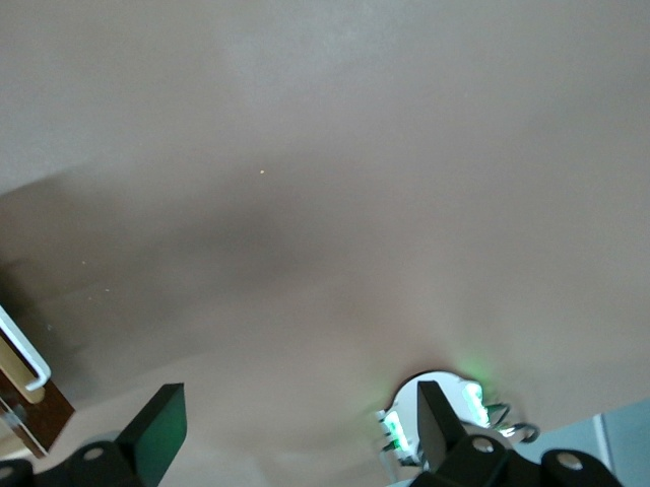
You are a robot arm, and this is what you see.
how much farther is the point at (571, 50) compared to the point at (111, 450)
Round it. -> 44 centimeters
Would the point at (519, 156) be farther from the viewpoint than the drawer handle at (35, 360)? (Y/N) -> Y
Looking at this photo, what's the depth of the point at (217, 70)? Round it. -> 52 centimeters
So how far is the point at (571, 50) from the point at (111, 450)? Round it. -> 68 centimeters
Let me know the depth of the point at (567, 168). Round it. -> 61 centimeters
